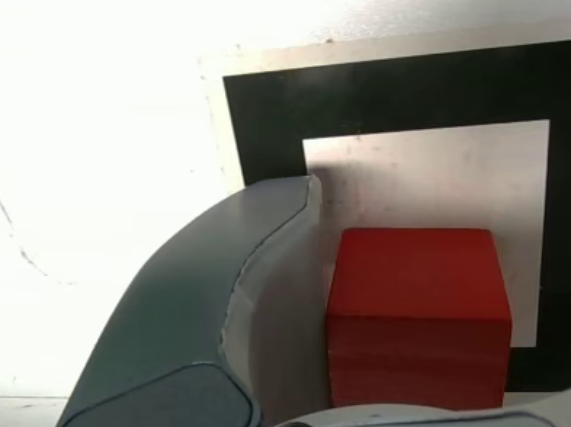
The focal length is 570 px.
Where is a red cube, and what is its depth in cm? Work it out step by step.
Location: (420, 317)
Endpoints: (327, 318), (510, 318)
Span in the image = 510 - 327 = 183 px
Real span ≈ 3.9 cm
Depth = focal length · real span / span in the image = 570 · 3.9 / 183 = 12.1 cm
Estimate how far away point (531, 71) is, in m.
0.13
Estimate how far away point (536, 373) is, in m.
0.17
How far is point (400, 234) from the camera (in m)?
0.15
